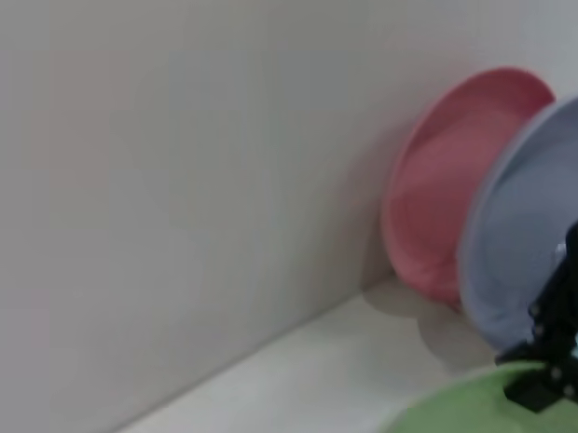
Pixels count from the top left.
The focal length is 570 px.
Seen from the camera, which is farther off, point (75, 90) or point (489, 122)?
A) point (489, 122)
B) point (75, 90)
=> A)
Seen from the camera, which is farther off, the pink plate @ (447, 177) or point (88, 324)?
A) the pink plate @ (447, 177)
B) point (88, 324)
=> A)
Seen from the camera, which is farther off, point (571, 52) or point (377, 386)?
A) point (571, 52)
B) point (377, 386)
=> A)
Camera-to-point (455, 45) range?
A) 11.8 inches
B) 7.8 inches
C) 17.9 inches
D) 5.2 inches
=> C)
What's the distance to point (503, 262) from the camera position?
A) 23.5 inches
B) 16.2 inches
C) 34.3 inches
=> B)
